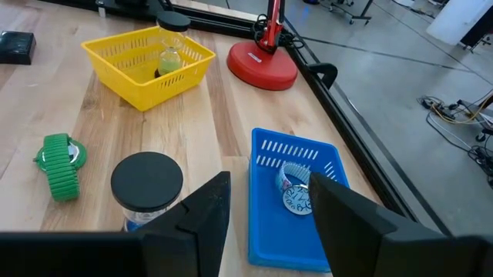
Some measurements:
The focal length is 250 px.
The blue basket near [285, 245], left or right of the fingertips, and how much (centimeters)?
3.0 centimeters to the right
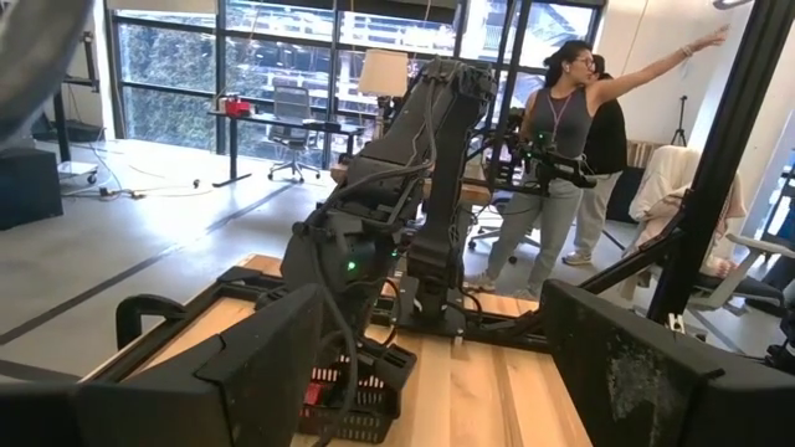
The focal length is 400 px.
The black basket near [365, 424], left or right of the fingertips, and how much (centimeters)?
4.8 centimeters to the left
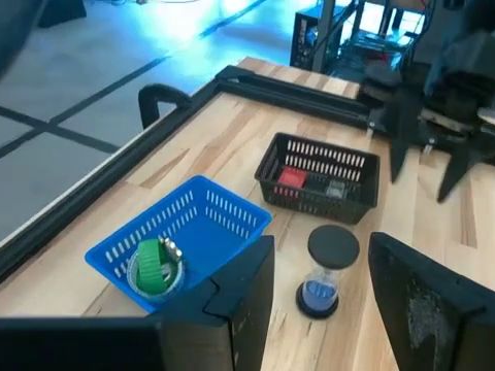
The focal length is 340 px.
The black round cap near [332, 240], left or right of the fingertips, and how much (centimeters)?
2.3 centimeters to the right
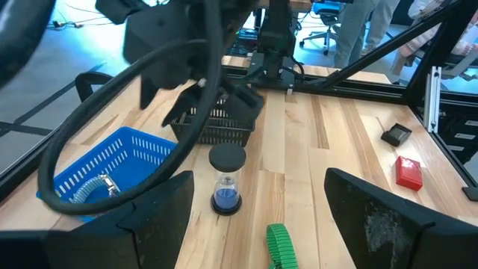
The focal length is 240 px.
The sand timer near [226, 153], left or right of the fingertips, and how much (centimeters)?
2.8 centimeters to the left
